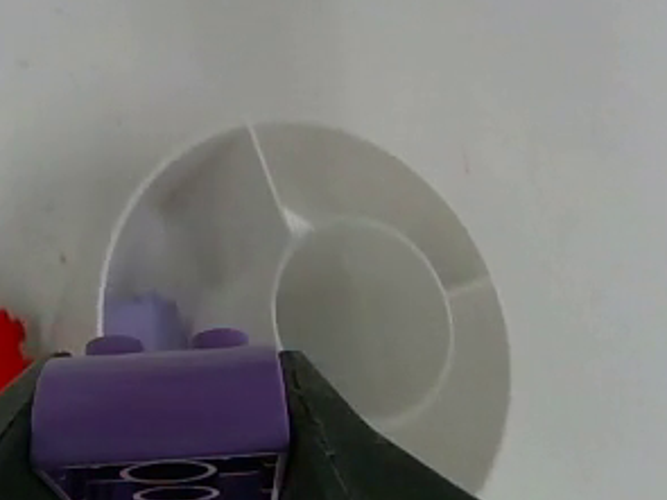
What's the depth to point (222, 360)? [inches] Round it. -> It's about 5in away.
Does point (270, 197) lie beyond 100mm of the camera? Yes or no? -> yes
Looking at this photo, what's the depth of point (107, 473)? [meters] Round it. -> 0.12m, roughly.
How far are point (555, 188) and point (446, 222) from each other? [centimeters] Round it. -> They're about 18cm apart.
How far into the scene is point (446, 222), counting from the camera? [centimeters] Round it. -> About 33cm.
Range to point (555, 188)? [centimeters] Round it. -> 49cm, roughly.
